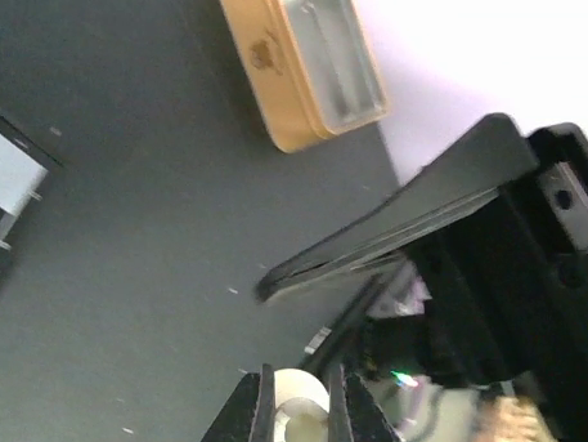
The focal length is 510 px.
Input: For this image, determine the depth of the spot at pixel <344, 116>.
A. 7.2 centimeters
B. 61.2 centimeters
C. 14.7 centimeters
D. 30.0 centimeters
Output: B
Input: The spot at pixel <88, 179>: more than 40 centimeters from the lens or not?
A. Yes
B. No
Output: B
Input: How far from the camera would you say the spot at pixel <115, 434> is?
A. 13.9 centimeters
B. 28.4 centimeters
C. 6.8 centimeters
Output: B
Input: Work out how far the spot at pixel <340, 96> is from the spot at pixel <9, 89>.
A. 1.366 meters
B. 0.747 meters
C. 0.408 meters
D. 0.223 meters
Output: C
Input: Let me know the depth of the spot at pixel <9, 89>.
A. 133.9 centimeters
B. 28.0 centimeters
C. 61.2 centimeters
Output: B
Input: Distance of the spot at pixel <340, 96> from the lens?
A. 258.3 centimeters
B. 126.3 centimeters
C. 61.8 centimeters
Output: C
